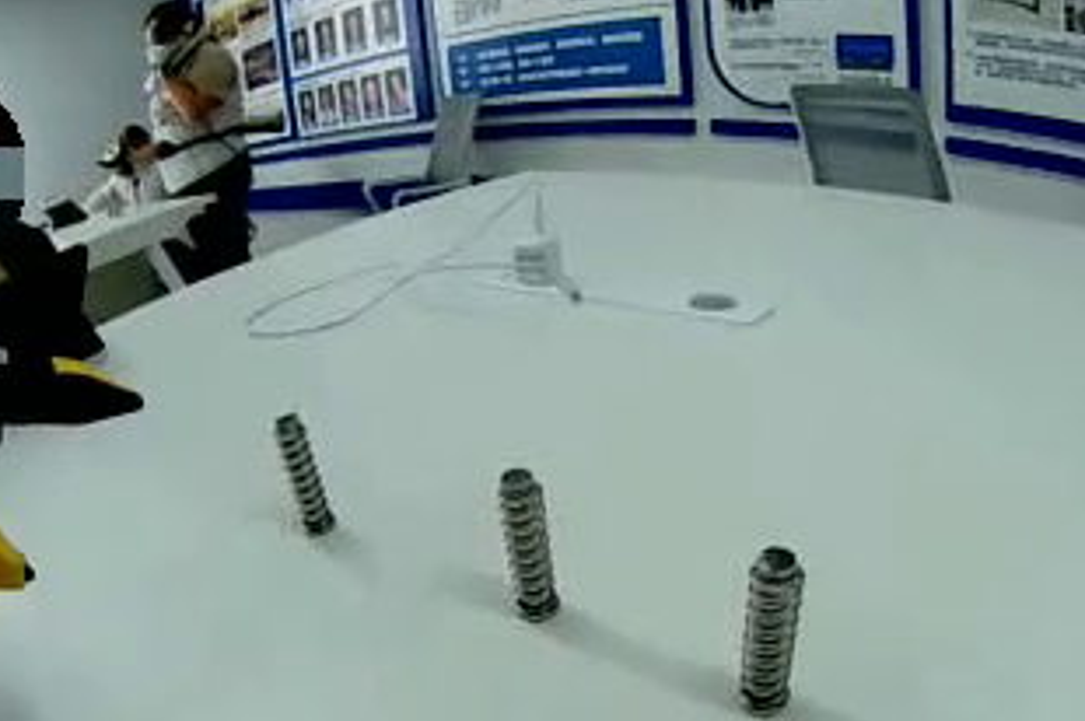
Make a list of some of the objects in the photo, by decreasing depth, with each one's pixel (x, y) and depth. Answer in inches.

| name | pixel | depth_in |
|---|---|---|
| gray office chair | [453, 148] | 104.5 |
| gray office chair | [876, 138] | 56.1 |
| metal spring | [316, 516] | 12.9 |
| metal spring | [519, 495] | 9.7 |
| metal spring | [771, 596] | 7.9 |

